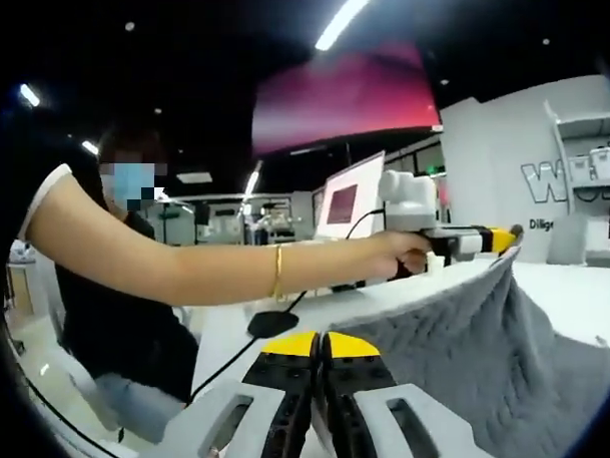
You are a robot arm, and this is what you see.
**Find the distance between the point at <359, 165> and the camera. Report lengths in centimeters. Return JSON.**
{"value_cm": 61.1}

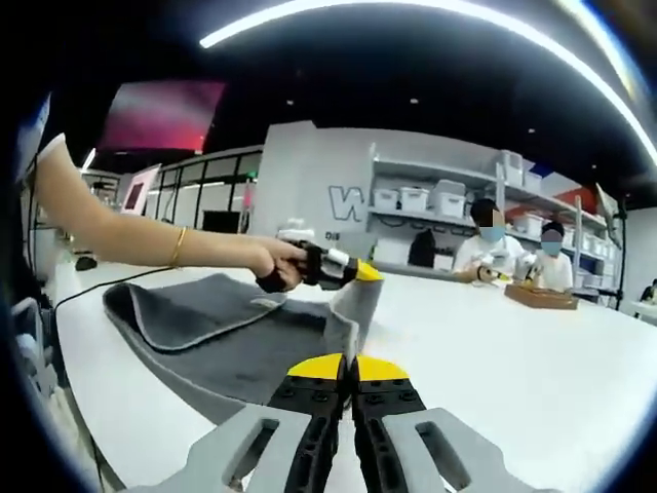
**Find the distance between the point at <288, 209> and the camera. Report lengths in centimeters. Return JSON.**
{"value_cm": 285.4}

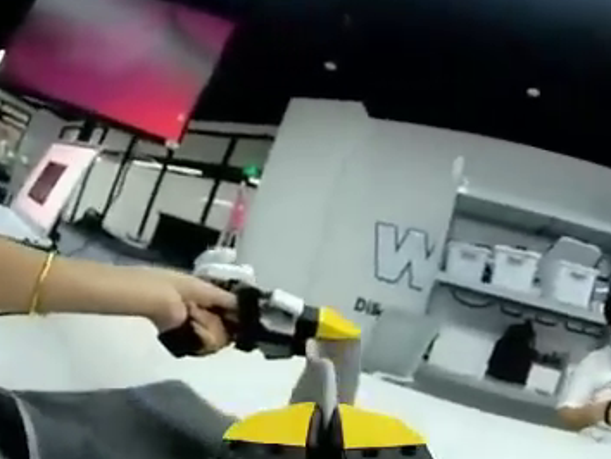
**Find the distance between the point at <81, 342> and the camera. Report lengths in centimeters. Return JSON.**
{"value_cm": 53.9}

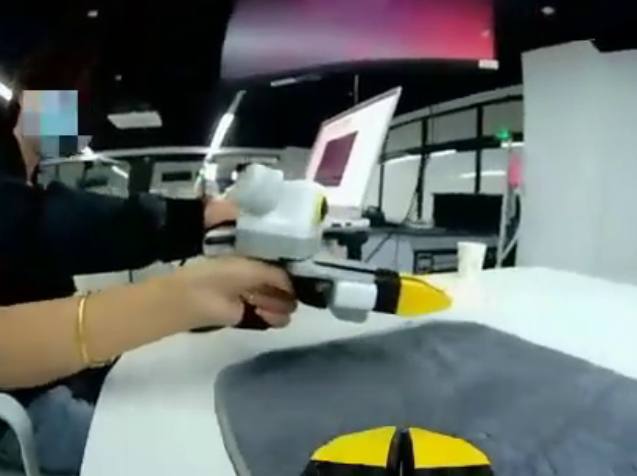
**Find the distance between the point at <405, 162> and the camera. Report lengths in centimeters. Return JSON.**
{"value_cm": 485.9}

